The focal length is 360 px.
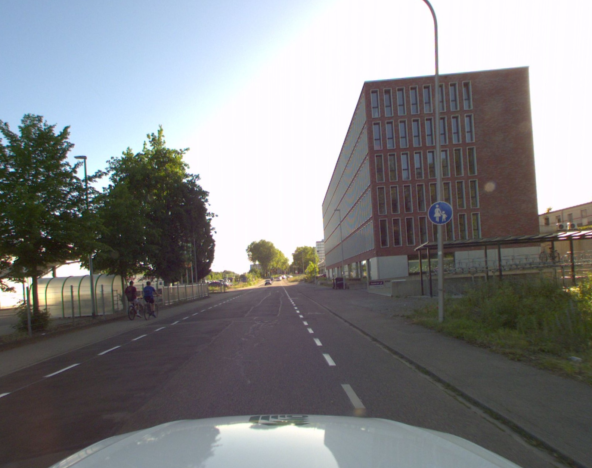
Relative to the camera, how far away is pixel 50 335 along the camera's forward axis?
455 inches

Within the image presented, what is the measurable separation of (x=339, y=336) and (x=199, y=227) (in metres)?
22.5

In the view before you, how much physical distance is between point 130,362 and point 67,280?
688 inches

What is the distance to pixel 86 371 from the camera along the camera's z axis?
6.16m

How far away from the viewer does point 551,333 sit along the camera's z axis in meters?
7.57

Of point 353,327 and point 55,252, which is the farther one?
point 55,252

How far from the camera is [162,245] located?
24.0 meters

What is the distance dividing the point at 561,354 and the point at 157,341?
8.79 meters

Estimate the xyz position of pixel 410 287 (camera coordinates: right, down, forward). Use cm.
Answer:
(731, 347, 2375)

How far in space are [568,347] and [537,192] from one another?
37690mm

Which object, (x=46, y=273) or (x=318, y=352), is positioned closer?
(x=318, y=352)

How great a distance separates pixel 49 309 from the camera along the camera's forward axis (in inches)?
478

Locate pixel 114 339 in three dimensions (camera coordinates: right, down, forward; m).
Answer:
(-5.60, 3.19, 10.49)

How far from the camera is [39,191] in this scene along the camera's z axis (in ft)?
41.4

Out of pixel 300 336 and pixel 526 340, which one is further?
pixel 300 336

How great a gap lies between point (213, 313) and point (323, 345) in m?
10.4

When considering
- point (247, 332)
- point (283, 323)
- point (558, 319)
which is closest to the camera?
point (558, 319)

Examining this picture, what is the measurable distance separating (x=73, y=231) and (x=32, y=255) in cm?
147

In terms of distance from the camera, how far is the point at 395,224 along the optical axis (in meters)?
41.1

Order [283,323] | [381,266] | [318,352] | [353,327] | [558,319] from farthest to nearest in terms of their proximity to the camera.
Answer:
[381,266] > [283,323] > [353,327] > [558,319] > [318,352]

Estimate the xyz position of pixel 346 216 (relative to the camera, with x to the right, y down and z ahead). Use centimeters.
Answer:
(781, -250, 5913)

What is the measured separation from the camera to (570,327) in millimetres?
7586

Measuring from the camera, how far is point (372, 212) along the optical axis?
39483 millimetres
